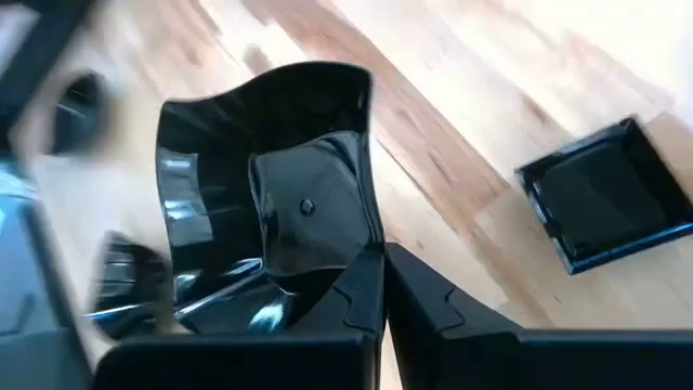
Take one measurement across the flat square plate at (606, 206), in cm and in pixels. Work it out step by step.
Physical span ≈ 6.4 cm
Opposite edges: (579, 139), (635, 252)
Span in pixels = √((635 − 579)² + (252 − 139)²) = 126 px
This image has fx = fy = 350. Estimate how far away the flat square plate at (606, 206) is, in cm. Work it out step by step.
Depth = focal length × physical span / span in pixels = 350 × 6.4 / 126 = 17.8 cm
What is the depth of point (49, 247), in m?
0.404
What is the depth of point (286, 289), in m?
0.128
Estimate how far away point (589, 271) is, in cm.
19.1
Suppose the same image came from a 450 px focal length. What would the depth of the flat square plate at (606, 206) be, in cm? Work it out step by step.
Depth = focal length × physical span / span in pixels = 450 × 6.4 / 126 = 22.9 cm
